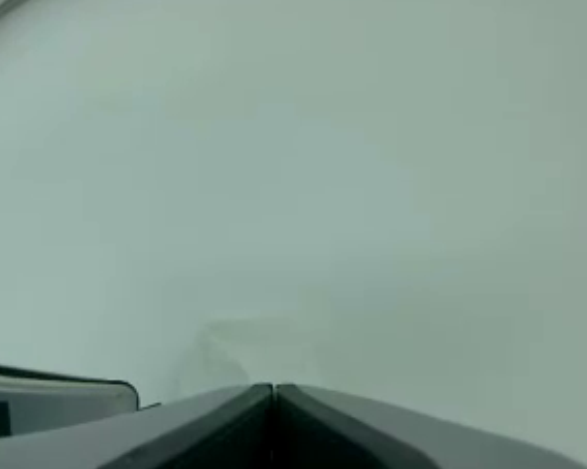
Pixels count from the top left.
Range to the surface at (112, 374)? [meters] About 0.329 meters.
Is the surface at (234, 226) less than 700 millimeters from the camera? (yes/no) Yes.
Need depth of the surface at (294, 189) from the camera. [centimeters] About 37.1 centimeters.
